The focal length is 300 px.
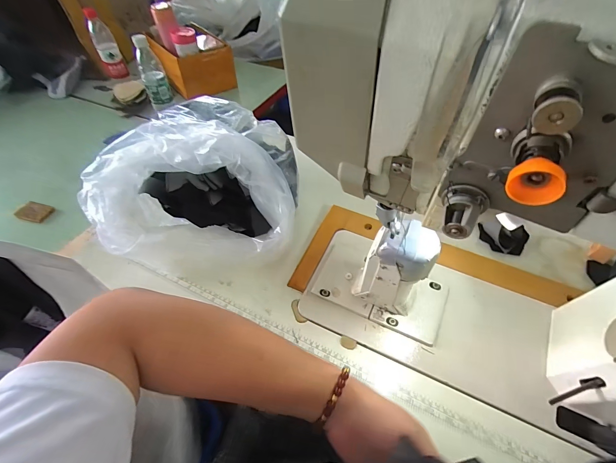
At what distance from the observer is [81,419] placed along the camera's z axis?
0.634ft

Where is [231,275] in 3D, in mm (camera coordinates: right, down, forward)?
(-132, 76, 526)

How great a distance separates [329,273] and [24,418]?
15.14 inches

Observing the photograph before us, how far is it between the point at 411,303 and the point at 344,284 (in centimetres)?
10.9

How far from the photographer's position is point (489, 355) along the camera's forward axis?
1.386 ft

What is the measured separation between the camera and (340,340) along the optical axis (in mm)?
449

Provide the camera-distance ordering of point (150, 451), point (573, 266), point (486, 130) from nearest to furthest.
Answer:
point (486, 130), point (150, 451), point (573, 266)

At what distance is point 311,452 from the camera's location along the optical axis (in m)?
0.48

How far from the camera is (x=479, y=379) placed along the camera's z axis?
0.41 m

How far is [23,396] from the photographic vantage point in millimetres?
193

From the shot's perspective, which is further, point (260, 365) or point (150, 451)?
point (150, 451)

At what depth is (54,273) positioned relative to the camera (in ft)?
1.22

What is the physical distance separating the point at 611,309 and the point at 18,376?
0.55 metres

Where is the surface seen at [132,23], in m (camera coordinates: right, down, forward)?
(-0.727, -0.863, 1.308)

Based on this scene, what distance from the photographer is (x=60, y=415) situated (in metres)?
0.19

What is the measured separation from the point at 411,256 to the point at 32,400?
0.32 m

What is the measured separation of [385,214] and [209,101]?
1.482 feet

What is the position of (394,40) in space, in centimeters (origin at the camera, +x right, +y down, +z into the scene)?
(4.4, -9.6, 15.3)

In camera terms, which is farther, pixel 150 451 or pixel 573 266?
pixel 573 266

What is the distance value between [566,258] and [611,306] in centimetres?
22.8

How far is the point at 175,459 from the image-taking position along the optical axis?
382 mm

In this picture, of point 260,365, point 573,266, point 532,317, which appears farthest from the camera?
point 573,266

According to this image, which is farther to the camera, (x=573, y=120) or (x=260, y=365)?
(x=260, y=365)
